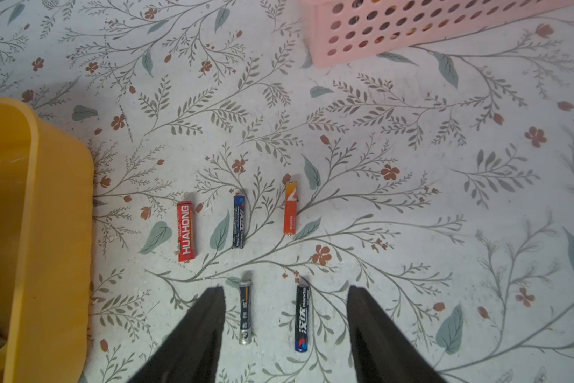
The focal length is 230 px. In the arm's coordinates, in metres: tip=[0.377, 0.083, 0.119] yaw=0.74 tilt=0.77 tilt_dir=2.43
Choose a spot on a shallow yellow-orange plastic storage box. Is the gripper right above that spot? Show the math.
Shallow yellow-orange plastic storage box: at (44, 272)
Going straight down, the gripper lands at: (300, 274)
Offset right in the picture ≈ -0.180 m
Offset up in the picture ≈ 0.002 m
Picture right, in the arm's axes = (cos(yaw), sin(yaw)) = (cos(0.74), sin(0.74)) = (0.738, 0.674)
Picture up, in the arm's axes = (-sin(yaw), cos(yaw)) = (-0.674, 0.738)
Move = offset right * picture right + offset up * picture up = -0.180 * (0.738, 0.674) + 0.002 * (-0.674, 0.738) = (-0.134, -0.120) m
Target = tip + move = (0.377, 0.083) + (-0.134, -0.120) = (0.243, -0.037) m
Distance to move = sqrt((-0.134)^2 + (-0.120)^2) = 0.180 m
Lined up (within 0.02 m)? 0.180 >= 0.02, so no
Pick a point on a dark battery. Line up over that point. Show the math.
Dark battery: at (240, 198)
Going straight down, the gripper lands at: (300, 274)
Offset right in the picture ≈ -0.054 m
Offset up in the picture ≈ 0.058 m
Picture right, in the arm's axes = (cos(yaw), sin(yaw)) = (cos(0.74), sin(0.74)) = (0.738, 0.674)
Picture up, in the arm's axes = (-sin(yaw), cos(yaw)) = (-0.674, 0.738)
Move = offset right * picture right + offset up * picture up = -0.054 * (0.738, 0.674) + 0.058 * (-0.674, 0.738) = (-0.079, 0.006) m
Target = tip + move = (0.377, 0.083) + (-0.079, 0.006) = (0.298, 0.089) m
Distance to move = sqrt((-0.079)^2 + 0.006^2) = 0.079 m
Lined up already (within 0.02 m)? 0.079 >= 0.02, so no
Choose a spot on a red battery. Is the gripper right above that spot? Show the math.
Red battery: at (186, 224)
Going straight down, the gripper lands at: (300, 274)
Offset right in the picture ≈ -0.099 m
Offset up in the picture ≈ 0.037 m
Picture right, in the arm's axes = (cos(yaw), sin(yaw)) = (cos(0.74), sin(0.74)) = (0.738, 0.674)
Picture up, in the arm's axes = (-sin(yaw), cos(yaw)) = (-0.674, 0.738)
Move = offset right * picture right + offset up * picture up = -0.099 * (0.738, 0.674) + 0.037 * (-0.674, 0.738) = (-0.098, -0.039) m
Target = tip + move = (0.377, 0.083) + (-0.098, -0.039) = (0.279, 0.044) m
Distance to move = sqrt((-0.098)^2 + (-0.039)^2) = 0.105 m
Lined up (within 0.02 m)? 0.105 >= 0.02, so no
